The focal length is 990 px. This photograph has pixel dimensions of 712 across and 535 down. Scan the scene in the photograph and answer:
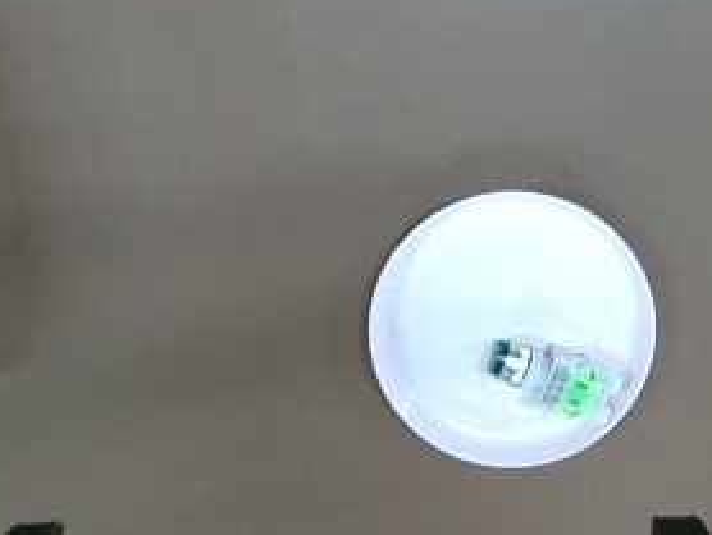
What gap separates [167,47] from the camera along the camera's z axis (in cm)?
63.6

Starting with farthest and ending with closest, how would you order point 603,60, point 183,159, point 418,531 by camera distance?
point 418,531 → point 183,159 → point 603,60

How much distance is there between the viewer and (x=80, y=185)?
0.66 m

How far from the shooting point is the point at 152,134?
0.65 metres

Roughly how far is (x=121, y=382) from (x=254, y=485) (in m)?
0.11

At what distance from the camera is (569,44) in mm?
612

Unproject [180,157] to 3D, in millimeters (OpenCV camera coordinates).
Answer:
(-114, -73, 653)

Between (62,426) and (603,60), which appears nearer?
(603,60)

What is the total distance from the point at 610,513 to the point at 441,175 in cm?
26.0

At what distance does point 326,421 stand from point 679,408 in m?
0.24

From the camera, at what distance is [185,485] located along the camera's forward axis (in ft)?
2.31

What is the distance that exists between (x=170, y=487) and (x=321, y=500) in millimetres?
104

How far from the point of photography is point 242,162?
65.0 centimetres

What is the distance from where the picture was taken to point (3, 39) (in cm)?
64.5

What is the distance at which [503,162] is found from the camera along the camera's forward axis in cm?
63.3

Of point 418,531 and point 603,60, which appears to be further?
point 418,531

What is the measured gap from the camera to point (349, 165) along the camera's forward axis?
0.64m

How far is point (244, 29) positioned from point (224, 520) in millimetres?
336

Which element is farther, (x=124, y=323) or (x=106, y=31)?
(x=124, y=323)

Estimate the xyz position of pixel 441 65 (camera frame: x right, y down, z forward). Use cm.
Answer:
(5.5, -12.9, 62.3)

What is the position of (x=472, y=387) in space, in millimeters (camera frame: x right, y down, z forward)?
(78, 79, 663)

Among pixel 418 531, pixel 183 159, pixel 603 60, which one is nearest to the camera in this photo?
pixel 603 60

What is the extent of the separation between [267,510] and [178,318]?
14.7 centimetres
